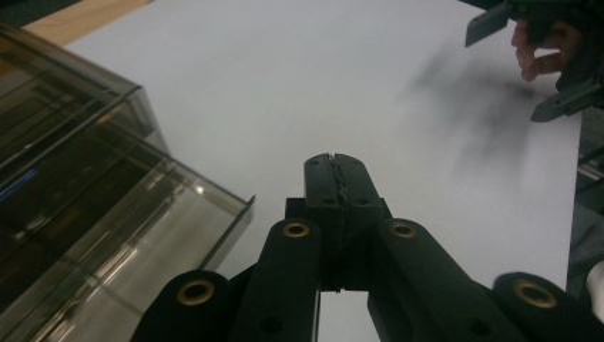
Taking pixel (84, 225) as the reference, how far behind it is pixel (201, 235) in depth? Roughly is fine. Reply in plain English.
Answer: It's 6 centimetres deeper.
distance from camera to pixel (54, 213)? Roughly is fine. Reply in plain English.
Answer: Looks like 15 centimetres.
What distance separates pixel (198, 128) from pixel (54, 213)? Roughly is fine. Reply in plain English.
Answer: It's about 15 centimetres.
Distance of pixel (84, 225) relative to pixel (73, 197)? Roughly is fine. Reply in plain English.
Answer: It comes to 2 centimetres.
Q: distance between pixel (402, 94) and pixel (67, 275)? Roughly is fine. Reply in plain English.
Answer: roughly 32 centimetres
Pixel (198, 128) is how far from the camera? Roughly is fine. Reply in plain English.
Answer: Roughly 28 centimetres from the viewpoint.
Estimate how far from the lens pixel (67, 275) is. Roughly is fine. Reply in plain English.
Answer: Its depth is about 17 centimetres.
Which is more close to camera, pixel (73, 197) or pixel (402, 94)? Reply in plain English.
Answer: The nearer one is pixel (73, 197).
